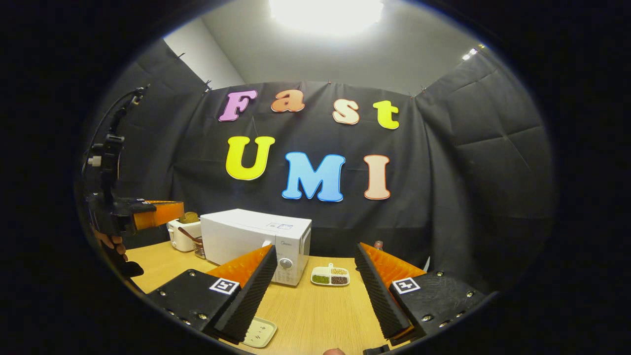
Depth to the point at (335, 186), please. No need to be exact. 35 inches
Need to know if the point at (352, 140) is further from the camera than the point at (341, 64). Reply YES or NO. NO
How far from the point at (352, 140) is the point at (335, 186)? No need to be exact. 13 inches
Tell me the distance between the point at (341, 64) and the point at (411, 202). No need to be exact. 94 inches
i need the depth for the point at (435, 205)
No need to be exact. 27 inches
From this vantage point, how far off is the point at (299, 285)? No need to be exact. 17 inches
distance from camera to the point at (411, 202)? No need to be exact. 31 inches
